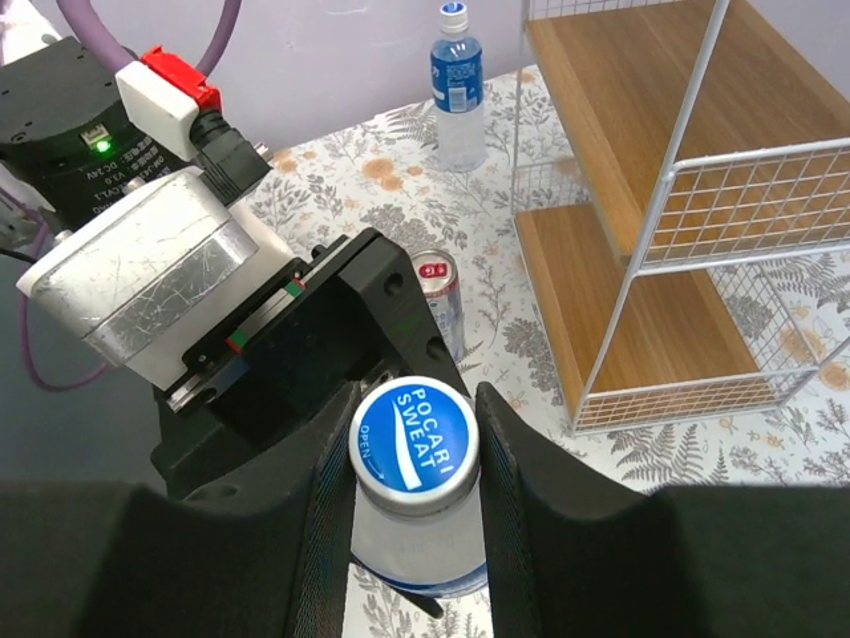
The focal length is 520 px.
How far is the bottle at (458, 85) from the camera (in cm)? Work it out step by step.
True size: about 6.0 cm
Opposite edges: (434, 87), (483, 85)
Size in pixels = sqrt((483 - 434)^2 + (87 - 85)^2) = 49 px
Distance = focal length * true size / size in pixels = 520 * 6.0 / 49 = 63.7 cm
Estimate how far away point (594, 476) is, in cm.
8.1
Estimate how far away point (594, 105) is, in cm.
37.7
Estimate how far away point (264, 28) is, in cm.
70.4
